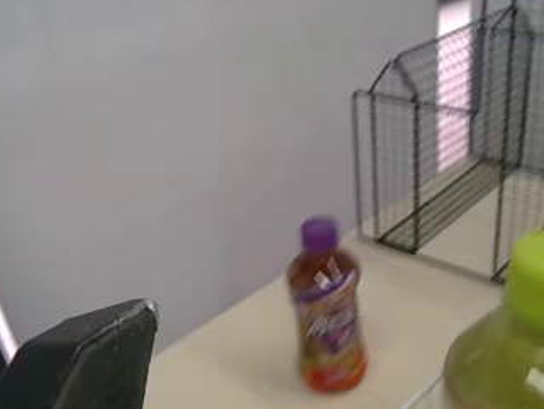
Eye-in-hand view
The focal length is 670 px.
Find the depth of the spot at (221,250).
Around 89.3 centimetres.
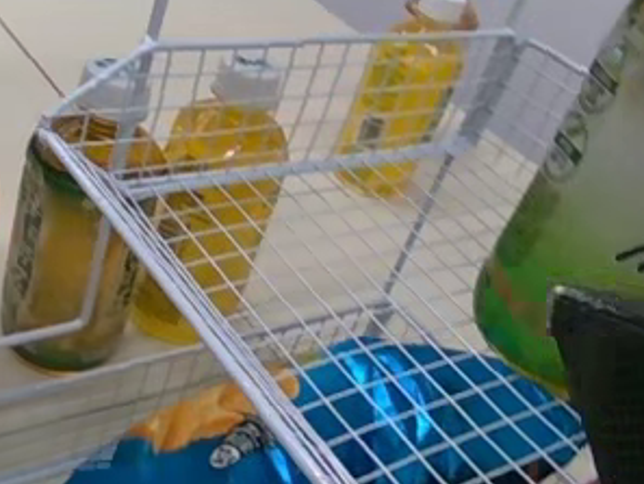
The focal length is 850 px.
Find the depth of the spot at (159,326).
Around 41.7 centimetres.
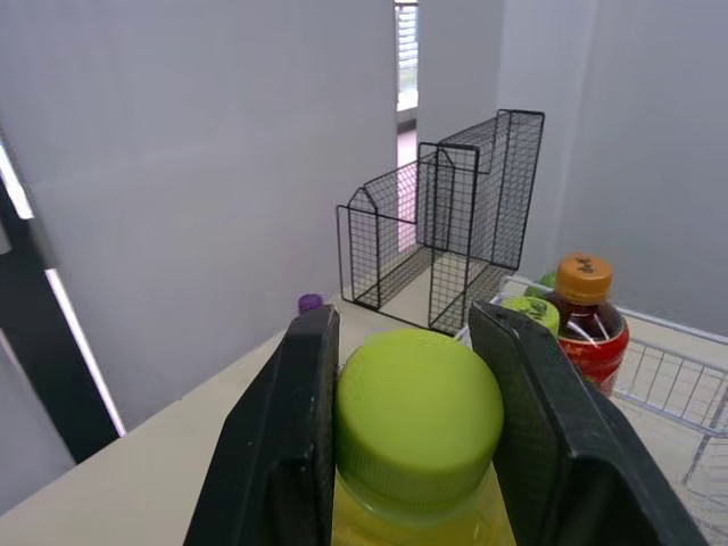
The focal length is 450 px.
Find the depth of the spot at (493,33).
Around 89.7 centimetres.
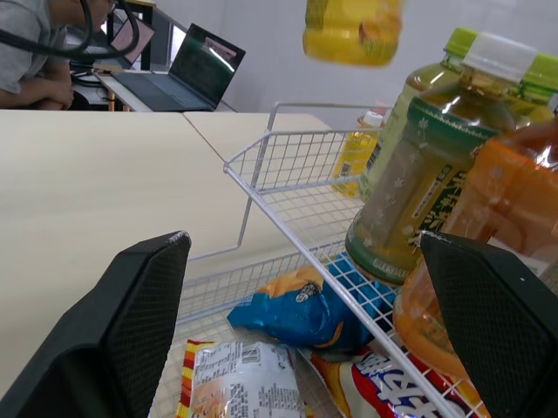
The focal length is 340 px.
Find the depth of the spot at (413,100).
Around 18.5 centimetres.
